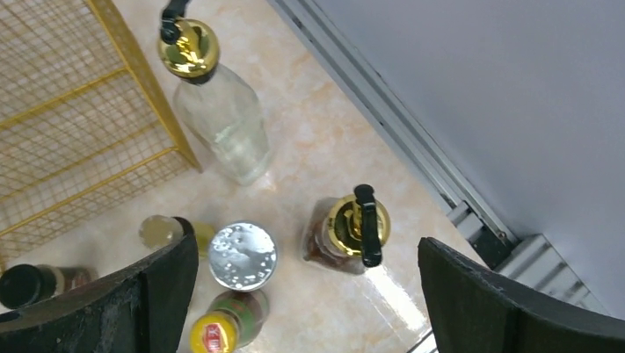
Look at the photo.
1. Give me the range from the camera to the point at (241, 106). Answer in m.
I'd say 0.293 metres.
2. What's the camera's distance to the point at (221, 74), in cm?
Depth: 25.9 centimetres.
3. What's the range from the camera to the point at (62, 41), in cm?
Estimated at 50.6 centimetres.
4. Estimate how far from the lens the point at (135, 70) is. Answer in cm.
I'd say 36.1 centimetres.
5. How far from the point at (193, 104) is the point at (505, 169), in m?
Best guess: 0.370 metres.
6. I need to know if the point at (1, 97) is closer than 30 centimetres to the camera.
no
